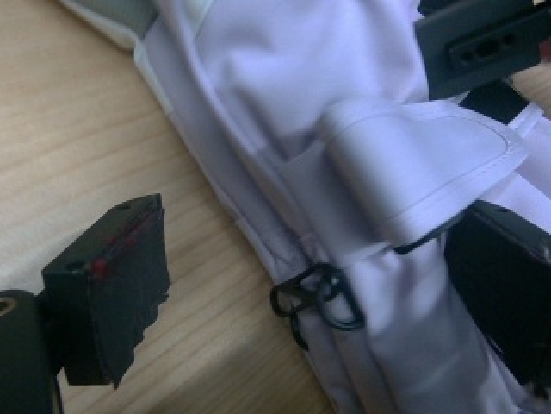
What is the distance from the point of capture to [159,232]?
87mm

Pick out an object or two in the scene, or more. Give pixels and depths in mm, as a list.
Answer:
- cuff strap (412,163): 80 mm
- black clip (317,299): 91 mm

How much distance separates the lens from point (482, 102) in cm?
10.3

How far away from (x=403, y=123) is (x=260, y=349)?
7.1 centimetres

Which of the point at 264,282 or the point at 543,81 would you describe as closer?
the point at 264,282

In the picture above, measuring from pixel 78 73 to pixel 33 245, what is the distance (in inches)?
2.47

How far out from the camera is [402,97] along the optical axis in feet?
0.298

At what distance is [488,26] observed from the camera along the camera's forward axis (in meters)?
0.089

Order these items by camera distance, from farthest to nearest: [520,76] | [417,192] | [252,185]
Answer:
[520,76]
[252,185]
[417,192]

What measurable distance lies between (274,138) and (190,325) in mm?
56

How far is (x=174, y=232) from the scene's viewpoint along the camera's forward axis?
113mm

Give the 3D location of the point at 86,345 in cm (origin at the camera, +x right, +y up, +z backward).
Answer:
(-3.0, -2.2, -5.9)

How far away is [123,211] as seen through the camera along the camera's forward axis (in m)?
0.082

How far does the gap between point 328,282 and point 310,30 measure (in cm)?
5.9

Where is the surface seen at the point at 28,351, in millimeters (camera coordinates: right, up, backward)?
(-33, -19, -49)

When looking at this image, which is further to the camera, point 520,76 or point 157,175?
point 520,76

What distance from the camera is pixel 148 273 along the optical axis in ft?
0.264

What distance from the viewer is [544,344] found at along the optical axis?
67mm
